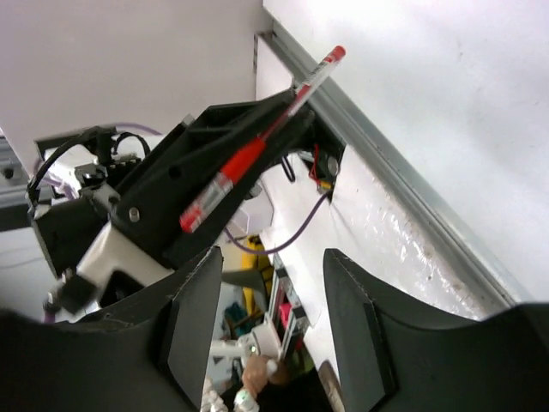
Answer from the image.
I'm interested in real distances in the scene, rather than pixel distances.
What's the as-the-crow-flies distance from pixel x=180, y=154 to pixel x=73, y=297? -> around 10.1 cm
how much further is pixel x=24, y=292 than pixel x=389, y=390 from the cam -> around 299.3 cm
How far are pixel x=389, y=390 and pixel x=295, y=168 from each other? -> around 63.7 cm
Need to know the nearer one: pixel x=73, y=297 or pixel x=65, y=35. -> pixel x=73, y=297
At what distance from the camera does pixel x=180, y=154 appear? -> around 21.6 cm
Okay, pixel x=295, y=168 versus pixel x=94, y=360: which one's closer to the camera? -> pixel x=94, y=360
